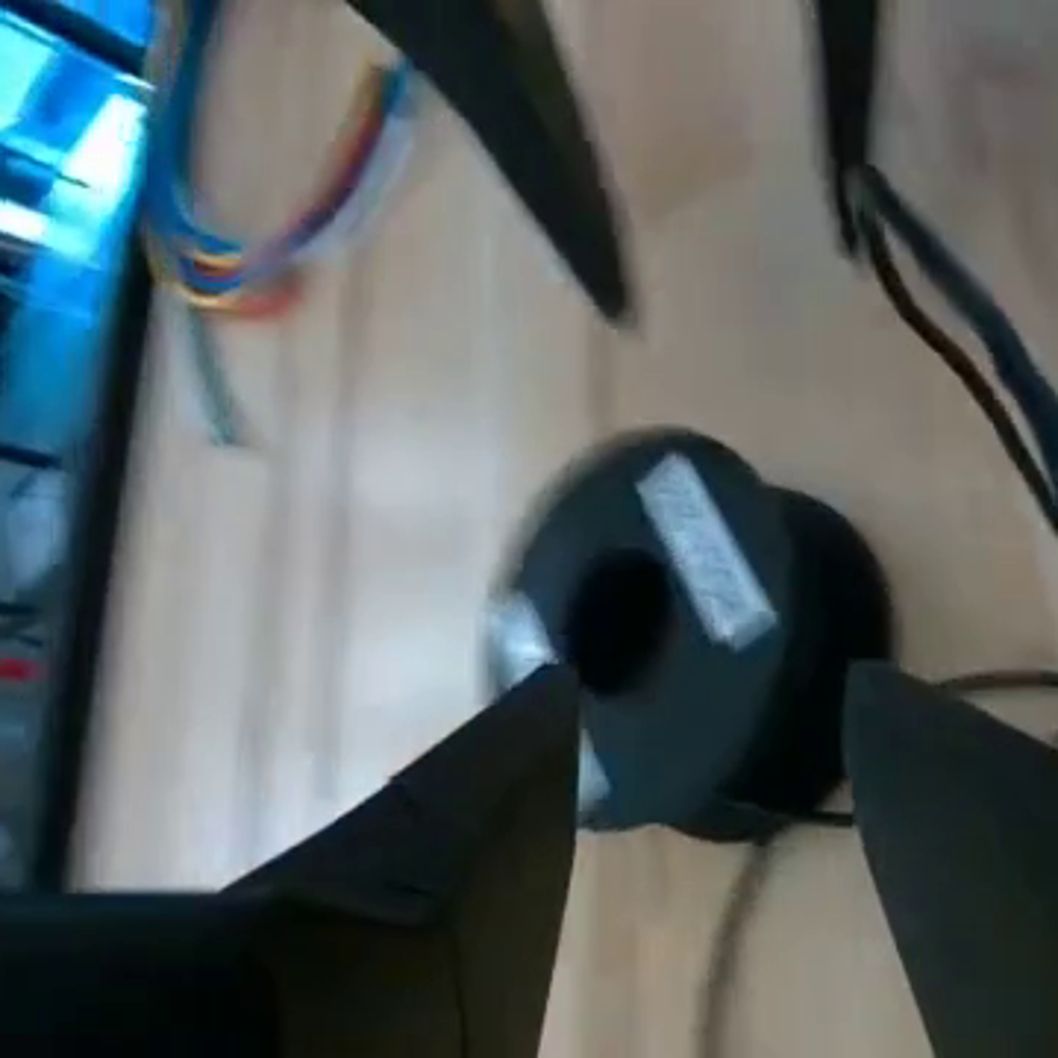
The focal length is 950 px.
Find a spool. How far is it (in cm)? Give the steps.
Pixel: (692, 589)
Endpoints: (614, 830), (754, 475)
Apparent size = sqrt((754 - 614)^2 + (830 - 475)^2) = 382 px
Physical size: about 6.0 cm
Depth = focal length * physical size / apparent size = 950 * 6.0 / 382 = 14.9 cm
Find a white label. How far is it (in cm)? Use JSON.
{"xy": [692, 530], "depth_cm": 15.5}
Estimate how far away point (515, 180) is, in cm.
15.1
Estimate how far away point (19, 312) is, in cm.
388.4
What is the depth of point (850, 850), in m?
0.161
